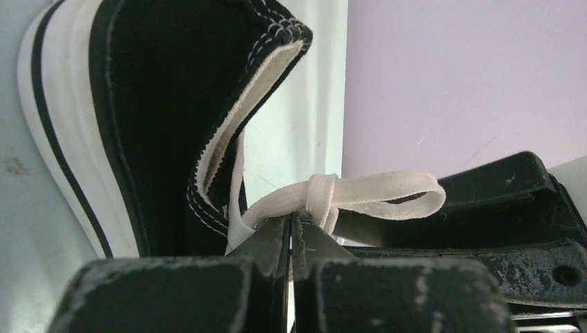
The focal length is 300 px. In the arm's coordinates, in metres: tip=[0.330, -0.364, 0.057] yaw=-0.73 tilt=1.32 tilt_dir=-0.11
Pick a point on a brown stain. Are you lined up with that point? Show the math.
Brown stain: at (15, 166)
Spot straight below the gripper: (290, 202)
Error right in the image ≈ -0.082 m
Error up in the image ≈ 0.037 m
Image right, in the arm's axes = (cos(yaw), sin(yaw)) = (cos(-0.73), sin(-0.73)) = (0.745, -0.667)
Image up, in the arm's axes = (-sin(yaw), cos(yaw)) = (0.667, 0.745)
Move = error right · image right + error up · image up = -0.082 · (0.745, -0.667) + 0.037 · (0.667, 0.745) = (-0.036, 0.082) m
New position = tip + move = (0.330, -0.364) + (-0.036, 0.082) = (0.294, -0.282) m
Length of the move = √((-0.036)² + 0.082²) = 0.090 m
Lined up (within 0.02 m)? 0.090 ≥ 0.02, so no
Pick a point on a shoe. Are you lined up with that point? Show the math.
Shoe: at (149, 74)
Spot straight below the gripper: (290, 202)
Error right in the image ≈ -0.066 m
Error up in the image ≈ 0.060 m
Image right, in the arm's axes = (cos(yaw), sin(yaw)) = (cos(-0.73), sin(-0.73)) = (0.745, -0.667)
Image up, in the arm's axes = (-sin(yaw), cos(yaw)) = (0.667, 0.745)
Move = error right · image right + error up · image up = -0.066 · (0.745, -0.667) + 0.060 · (0.667, 0.745) = (-0.009, 0.089) m
New position = tip + move = (0.330, -0.364) + (-0.009, 0.089) = (0.321, -0.275) m
Length of the move = √((-0.009)² + 0.089²) = 0.089 m
Lined up (within 0.02 m)? 0.089 ≥ 0.02, so no
